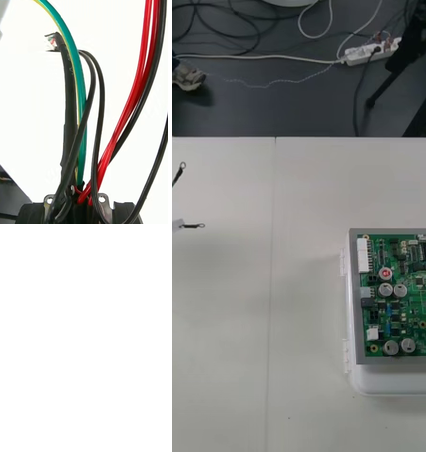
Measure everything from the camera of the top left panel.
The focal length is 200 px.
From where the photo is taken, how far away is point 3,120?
0.445m

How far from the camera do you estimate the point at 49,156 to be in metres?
0.391

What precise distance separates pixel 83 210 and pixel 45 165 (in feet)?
1.048

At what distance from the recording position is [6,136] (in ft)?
1.439

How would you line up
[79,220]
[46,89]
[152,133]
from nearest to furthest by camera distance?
[79,220], [152,133], [46,89]

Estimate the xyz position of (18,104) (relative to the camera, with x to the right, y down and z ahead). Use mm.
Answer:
(-137, -16, 428)

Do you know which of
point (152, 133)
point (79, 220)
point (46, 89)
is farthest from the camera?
point (46, 89)

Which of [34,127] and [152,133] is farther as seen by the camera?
[34,127]

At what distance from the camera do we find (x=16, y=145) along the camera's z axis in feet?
1.396

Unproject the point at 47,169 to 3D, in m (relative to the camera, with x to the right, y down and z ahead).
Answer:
(-0.070, 0.110, 0.391)

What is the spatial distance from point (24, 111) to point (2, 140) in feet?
0.282

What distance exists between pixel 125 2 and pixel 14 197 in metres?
1.408

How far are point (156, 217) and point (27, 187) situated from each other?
9.70 inches

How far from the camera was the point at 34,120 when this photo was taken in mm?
409

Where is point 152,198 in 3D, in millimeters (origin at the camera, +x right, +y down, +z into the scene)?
(109, 138, 320)

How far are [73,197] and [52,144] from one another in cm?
30.5

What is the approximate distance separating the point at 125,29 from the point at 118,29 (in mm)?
13

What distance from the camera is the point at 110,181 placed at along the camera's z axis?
1.127ft

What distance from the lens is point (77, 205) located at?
8.9 centimetres

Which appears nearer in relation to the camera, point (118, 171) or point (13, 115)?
point (118, 171)

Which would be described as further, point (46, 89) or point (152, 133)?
point (46, 89)

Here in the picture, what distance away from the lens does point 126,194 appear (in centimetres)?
32.8

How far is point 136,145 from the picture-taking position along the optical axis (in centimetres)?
32.7
